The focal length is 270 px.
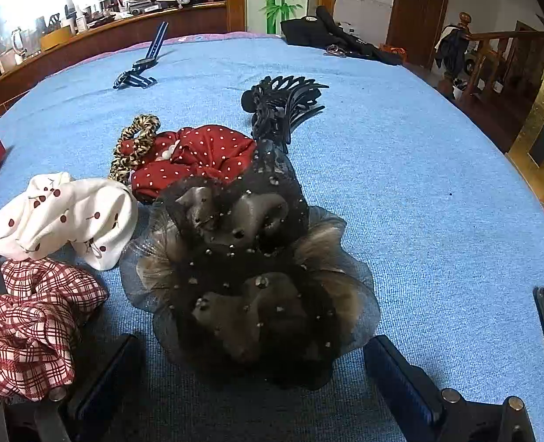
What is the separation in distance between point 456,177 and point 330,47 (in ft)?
1.34

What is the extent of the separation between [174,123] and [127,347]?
8.12 inches

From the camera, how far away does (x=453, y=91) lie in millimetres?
2186

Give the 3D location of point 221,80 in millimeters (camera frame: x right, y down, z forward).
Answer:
(-60, -181, 306)

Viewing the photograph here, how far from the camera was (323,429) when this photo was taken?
8.5 cm

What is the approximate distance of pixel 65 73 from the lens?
1.458 feet

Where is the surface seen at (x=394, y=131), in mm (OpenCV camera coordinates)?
(126, -96, 247)

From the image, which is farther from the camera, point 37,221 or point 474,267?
point 474,267

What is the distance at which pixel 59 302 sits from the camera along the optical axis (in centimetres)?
8.6

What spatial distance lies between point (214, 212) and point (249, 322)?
41 millimetres

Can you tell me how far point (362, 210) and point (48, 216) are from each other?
0.17 m

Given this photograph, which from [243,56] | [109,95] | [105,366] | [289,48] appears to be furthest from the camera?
[289,48]

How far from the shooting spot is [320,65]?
0.38 meters

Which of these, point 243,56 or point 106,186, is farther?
point 243,56

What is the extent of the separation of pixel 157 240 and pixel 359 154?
0.17m

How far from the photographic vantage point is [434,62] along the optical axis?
3218mm

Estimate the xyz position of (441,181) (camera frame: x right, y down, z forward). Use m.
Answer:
(0.147, -0.040, 0.200)

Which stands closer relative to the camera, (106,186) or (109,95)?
(106,186)

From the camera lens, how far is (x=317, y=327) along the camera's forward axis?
7.4 cm

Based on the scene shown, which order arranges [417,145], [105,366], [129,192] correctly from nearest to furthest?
[105,366] < [129,192] < [417,145]

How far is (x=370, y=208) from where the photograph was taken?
0.17 meters

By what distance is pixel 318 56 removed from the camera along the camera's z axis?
0.43m

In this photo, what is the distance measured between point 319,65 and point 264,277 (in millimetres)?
410
